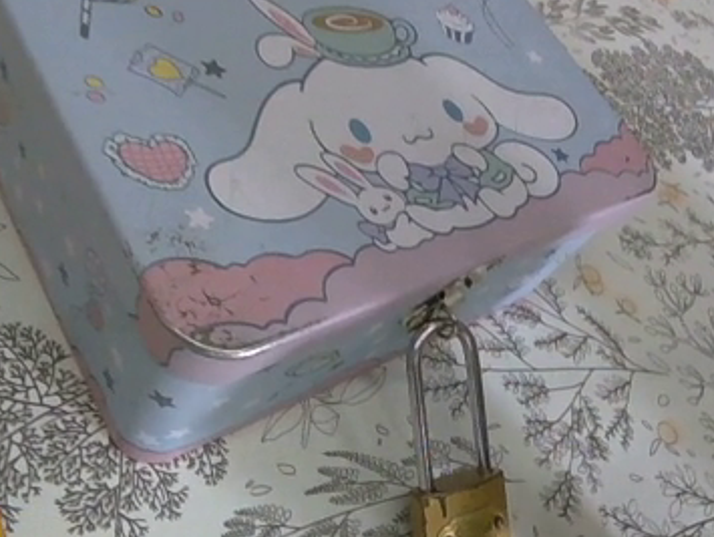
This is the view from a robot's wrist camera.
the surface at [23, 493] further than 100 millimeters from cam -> Yep
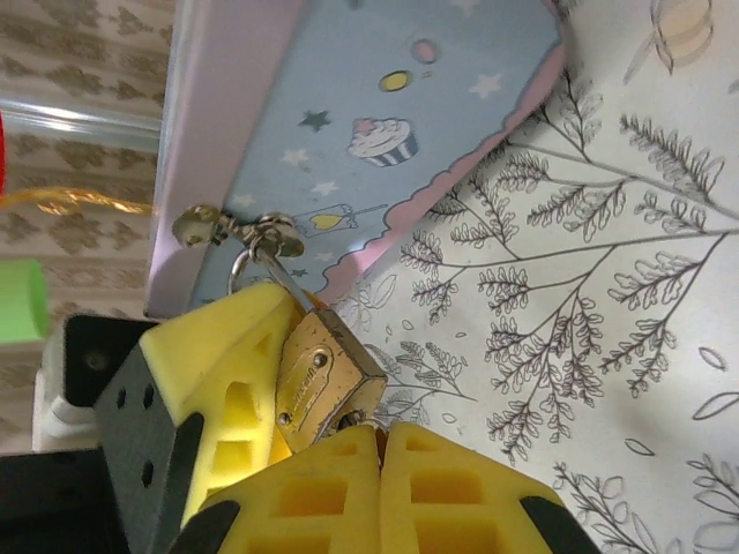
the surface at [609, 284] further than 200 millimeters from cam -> Nope
